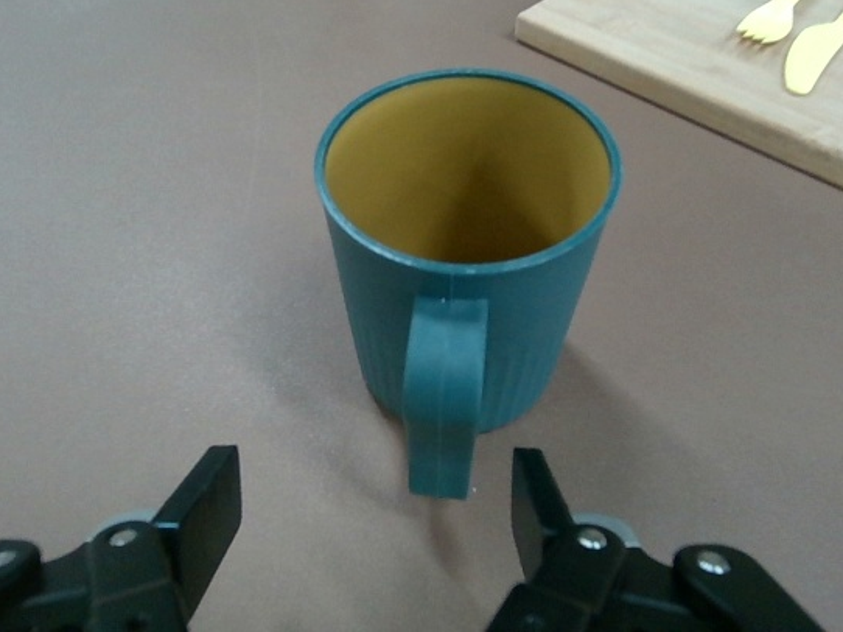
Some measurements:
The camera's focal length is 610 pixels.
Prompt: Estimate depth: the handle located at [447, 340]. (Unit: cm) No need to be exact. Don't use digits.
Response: fourteen centimetres

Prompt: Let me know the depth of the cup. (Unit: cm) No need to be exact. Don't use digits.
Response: twenty-two centimetres

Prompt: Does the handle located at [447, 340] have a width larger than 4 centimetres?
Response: no

